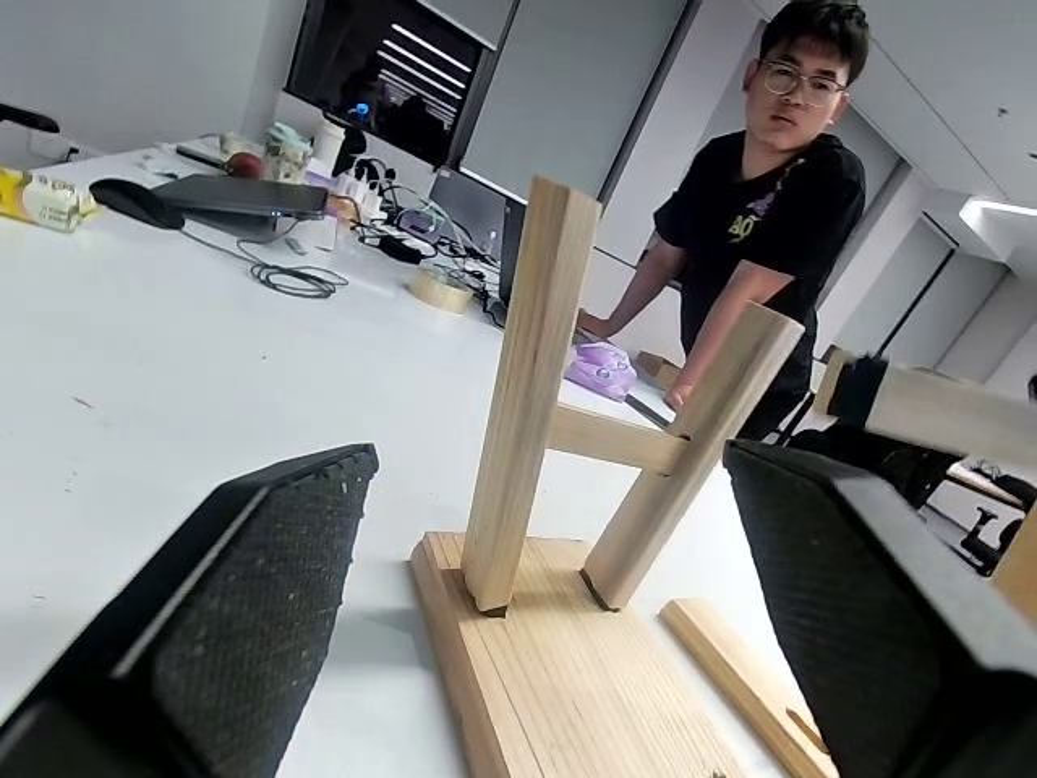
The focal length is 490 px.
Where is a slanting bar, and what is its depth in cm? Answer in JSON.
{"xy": [563, 214], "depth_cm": 19.8}
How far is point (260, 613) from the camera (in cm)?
6.2
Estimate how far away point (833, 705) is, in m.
0.064
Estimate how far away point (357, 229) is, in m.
1.137
